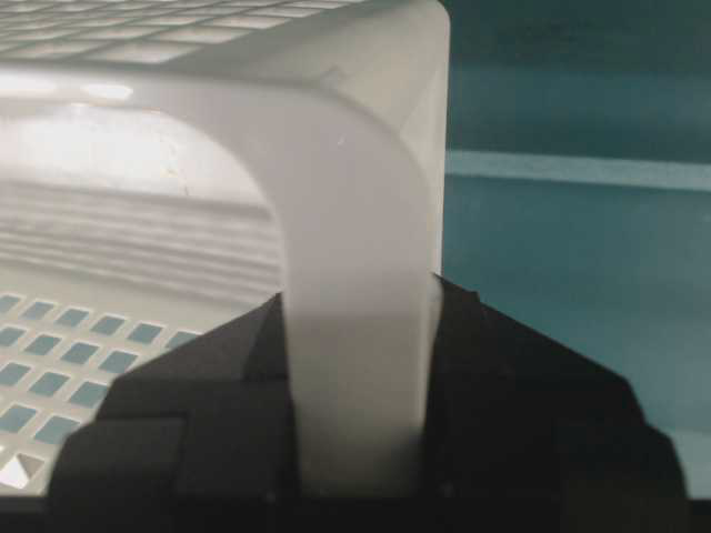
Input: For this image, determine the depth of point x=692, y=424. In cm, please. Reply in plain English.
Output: Roughly 38 cm from the viewpoint.
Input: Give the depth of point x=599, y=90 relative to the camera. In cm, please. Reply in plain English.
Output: About 30 cm from the camera.
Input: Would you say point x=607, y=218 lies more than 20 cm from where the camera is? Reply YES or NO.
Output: YES
